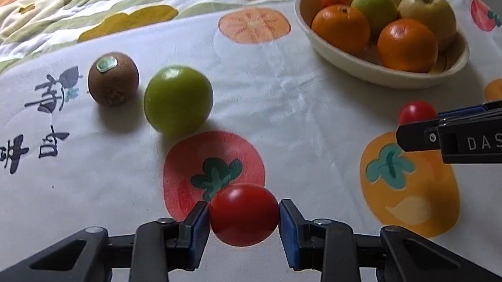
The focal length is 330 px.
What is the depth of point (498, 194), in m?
0.211
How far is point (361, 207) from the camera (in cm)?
21.6
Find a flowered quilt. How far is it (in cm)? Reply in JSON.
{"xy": [31, 7], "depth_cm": 82.5}
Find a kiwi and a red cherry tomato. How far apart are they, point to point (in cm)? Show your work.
Kiwi: at (114, 79), depth ≈ 26.5 cm
Red cherry tomato: at (244, 215), depth ≈ 13.6 cm
Gap across the image ≈ 14.0 cm
Depth gap = 26.5 - 13.6 = 12.9 cm
Distance = √(gap across the image² + depth gap²) = √(14.0² + 12.9²) = 19.0 cm
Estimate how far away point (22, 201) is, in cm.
22.2
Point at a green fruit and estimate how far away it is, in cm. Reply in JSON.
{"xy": [178, 101], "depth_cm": 23.4}
